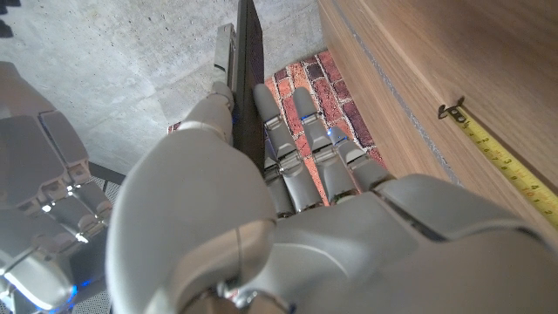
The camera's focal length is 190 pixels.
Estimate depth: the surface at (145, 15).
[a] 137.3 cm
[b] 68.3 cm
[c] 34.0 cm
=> b
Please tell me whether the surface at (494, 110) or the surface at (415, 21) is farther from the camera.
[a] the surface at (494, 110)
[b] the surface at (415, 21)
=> b
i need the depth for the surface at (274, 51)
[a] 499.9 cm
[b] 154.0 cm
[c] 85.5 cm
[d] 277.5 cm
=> c
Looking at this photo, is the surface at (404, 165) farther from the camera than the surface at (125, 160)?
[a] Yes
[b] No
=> b
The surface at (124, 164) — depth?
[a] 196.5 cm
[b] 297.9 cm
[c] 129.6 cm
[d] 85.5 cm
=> c
